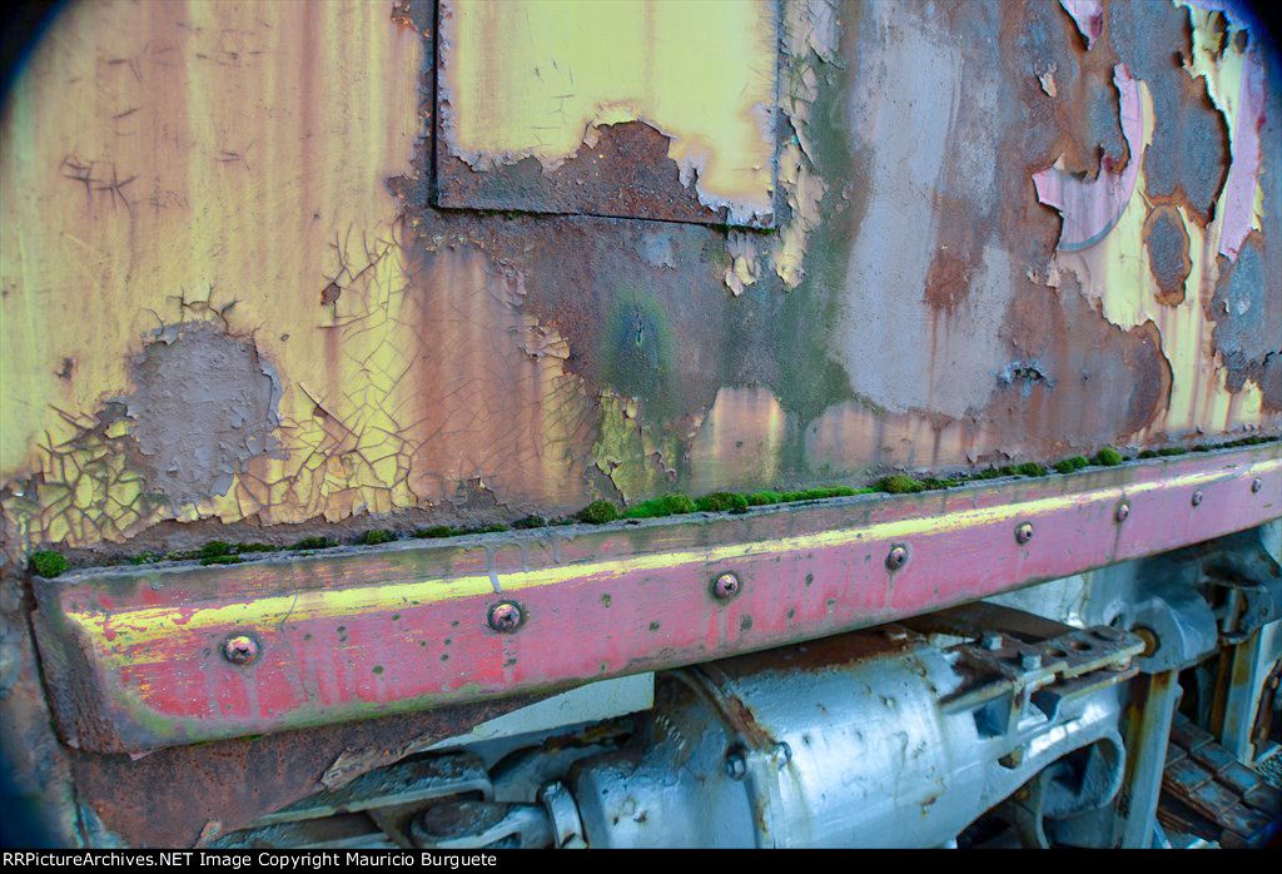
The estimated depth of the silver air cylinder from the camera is 104.2cm.
